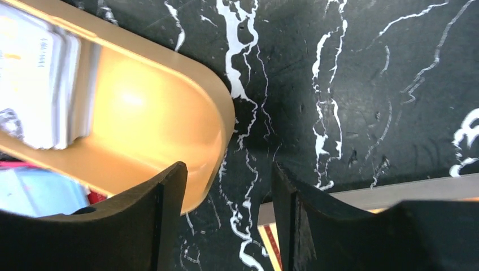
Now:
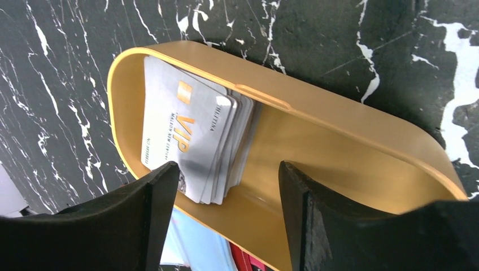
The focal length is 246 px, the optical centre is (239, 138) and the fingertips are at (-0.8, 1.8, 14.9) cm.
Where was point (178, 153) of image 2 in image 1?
[8, 93]
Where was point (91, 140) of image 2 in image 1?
out of view
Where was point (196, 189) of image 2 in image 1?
[33, 133]
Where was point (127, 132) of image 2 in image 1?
out of view
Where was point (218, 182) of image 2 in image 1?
[57, 124]
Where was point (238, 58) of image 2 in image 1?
[70, 6]
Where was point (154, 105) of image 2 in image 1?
out of view
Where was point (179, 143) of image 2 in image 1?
[8, 82]
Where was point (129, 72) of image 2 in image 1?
out of view
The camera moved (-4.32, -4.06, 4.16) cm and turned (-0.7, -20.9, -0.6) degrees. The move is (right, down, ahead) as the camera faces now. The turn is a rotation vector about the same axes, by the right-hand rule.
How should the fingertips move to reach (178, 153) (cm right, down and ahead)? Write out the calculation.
In image 1: (8, 93)
Lens distortion: small
With the camera's turn undone = (8, 93) rotated by (0.7, 20.9, 0.6) degrees = (138, 98)
Parallax in y = 98 - 153 = -55 px
Pixels from centre = 98 - 138 = -40 px
Depth = (focal length * move down - pixels from centre * move ahead) / parallax = (246 * (-4.06) - (-40) * 4.16) / (-55) = (-998.76 - (-166.4)) / (-55) = -832.36 / (-55) = 15.1 cm
Right of the camera = (x - centre x) * depth / focal length = (178 - 239) * 15.1 / 246 = -3.7 cm
Down from the camera = (y - centre y) * depth / focal length = (153 - 138) * 15.1 / 246 = 0.9 cm
Offset = (right, down, depth) - fingertips = (-3.7, 0.9, 15.1) - (-0.8, 1.8, 14.9) = (-2.9, -0.9, 0.2) cm
If I closed now, would that point be between the fingertips? maybe
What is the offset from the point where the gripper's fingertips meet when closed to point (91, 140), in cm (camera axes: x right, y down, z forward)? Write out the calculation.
In image 1: out of view, so can't triangulate
Depth ~ 27.6 cm
Right of the camera ~ -16.9 cm
Down from the camera ~ 0.3 cm
Offset = (right, down, depth) - fingertips = (-16.9, 0.3, 27.6) - (-0.8, 1.8, 14.9) = (-16.1, -1.5, 12.7) cm
If I closed now, would that point be between the fingertips? no
